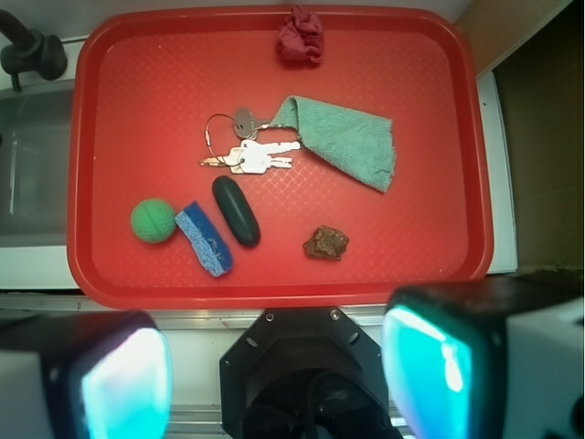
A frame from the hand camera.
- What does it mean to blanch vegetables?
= boil briefly, then cool quickly
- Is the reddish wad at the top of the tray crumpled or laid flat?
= crumpled
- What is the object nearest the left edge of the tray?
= a green ball
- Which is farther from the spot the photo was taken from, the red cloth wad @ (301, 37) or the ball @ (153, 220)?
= red cloth wad
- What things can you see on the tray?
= There is a bunch of keys, a green cloth, a crumpled red wad, a green ball, a blue sponge, a dark oblong object and a brown lump.
